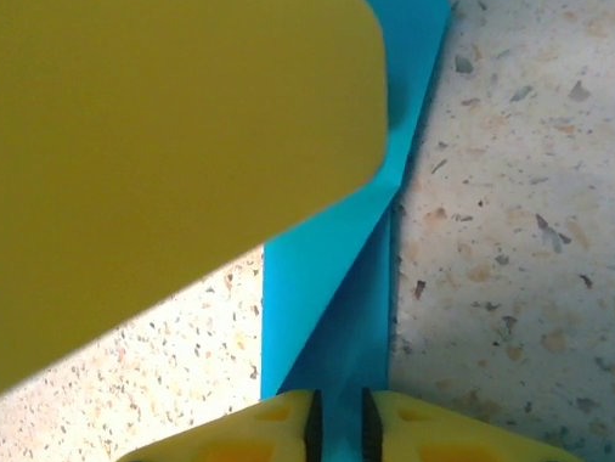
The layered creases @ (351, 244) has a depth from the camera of 10 cm.
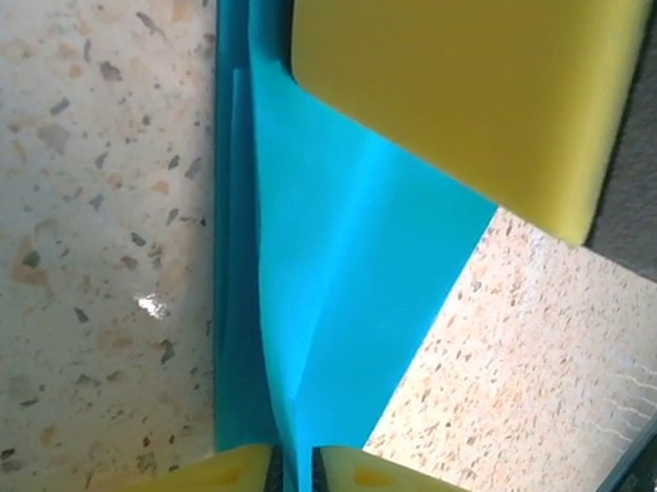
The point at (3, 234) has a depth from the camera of 6 cm.
